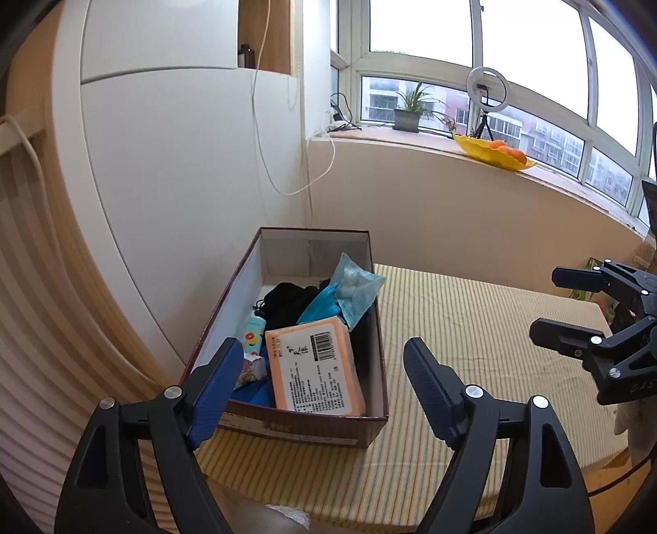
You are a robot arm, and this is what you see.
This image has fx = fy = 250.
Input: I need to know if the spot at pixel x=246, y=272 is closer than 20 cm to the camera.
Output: No
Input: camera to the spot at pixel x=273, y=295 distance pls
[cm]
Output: 36.5 cm
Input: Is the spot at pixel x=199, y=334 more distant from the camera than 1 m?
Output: No
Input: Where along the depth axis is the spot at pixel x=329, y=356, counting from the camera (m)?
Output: 0.235 m
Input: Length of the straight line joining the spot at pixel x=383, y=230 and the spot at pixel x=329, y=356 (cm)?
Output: 61.6 cm
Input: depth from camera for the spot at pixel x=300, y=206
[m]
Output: 0.773 m
